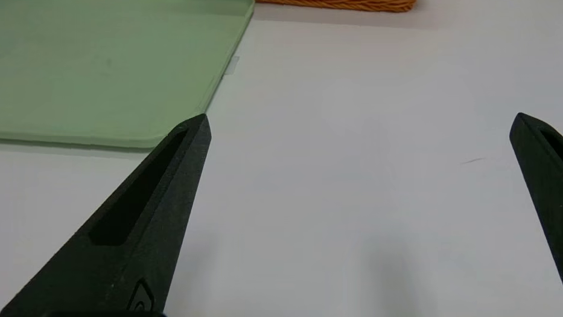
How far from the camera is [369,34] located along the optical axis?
15.94 inches

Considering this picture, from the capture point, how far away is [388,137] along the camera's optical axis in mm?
282

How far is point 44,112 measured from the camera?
1.032 feet

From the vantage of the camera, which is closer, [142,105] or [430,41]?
[142,105]

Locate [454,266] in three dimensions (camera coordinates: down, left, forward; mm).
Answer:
(59, -94, 204)

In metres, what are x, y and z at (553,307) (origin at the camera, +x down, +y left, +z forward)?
(0.075, -0.137, 0.185)

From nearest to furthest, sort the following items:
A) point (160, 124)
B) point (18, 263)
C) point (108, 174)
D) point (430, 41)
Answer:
point (18, 263), point (108, 174), point (160, 124), point (430, 41)

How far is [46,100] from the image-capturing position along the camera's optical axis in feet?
1.066

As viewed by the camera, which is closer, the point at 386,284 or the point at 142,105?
the point at 386,284

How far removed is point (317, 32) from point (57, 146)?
260 millimetres

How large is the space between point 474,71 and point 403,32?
0.093 meters

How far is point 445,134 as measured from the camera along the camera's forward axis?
11.14 inches

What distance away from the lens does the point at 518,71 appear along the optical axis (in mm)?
345

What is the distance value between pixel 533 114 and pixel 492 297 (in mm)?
180

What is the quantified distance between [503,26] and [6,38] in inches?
20.31

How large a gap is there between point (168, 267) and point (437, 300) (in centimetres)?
15.2

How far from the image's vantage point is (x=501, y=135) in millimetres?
280

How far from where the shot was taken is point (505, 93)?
0.319m

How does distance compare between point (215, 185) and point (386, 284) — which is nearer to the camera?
point (386, 284)

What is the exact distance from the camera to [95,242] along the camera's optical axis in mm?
79

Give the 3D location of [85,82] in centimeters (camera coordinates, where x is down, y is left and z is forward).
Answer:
(-6.4, 16.1, 34.2)

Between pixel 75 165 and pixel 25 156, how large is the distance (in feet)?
0.122

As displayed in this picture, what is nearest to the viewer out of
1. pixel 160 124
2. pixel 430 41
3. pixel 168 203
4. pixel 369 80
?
pixel 168 203
